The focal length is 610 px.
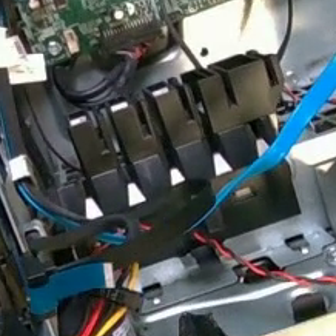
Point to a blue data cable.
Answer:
(288, 138)

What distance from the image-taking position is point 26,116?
34.3 centimetres

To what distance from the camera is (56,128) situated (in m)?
0.36

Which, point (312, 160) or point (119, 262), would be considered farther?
point (312, 160)

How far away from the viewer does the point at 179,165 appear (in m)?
0.29

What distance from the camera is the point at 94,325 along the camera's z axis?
22.9 centimetres

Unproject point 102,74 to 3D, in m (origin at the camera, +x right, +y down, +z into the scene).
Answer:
(-0.038, -0.054, 0.353)

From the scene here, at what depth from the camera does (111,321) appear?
238mm

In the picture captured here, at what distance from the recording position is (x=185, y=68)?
37.0 cm

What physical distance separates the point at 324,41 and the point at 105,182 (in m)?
0.17

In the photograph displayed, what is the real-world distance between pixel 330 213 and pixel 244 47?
123 millimetres

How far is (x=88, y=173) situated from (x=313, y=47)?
174 mm

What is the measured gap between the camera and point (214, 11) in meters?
0.36

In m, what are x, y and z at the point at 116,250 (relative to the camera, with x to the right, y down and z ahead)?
(-0.019, 0.029, 0.222)

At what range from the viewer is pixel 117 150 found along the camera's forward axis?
0.29 metres

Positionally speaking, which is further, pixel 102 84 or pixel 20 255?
pixel 102 84

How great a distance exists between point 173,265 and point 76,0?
0.498 ft

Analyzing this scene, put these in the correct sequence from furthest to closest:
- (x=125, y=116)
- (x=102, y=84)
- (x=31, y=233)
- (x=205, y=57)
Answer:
(x=205, y=57), (x=102, y=84), (x=125, y=116), (x=31, y=233)
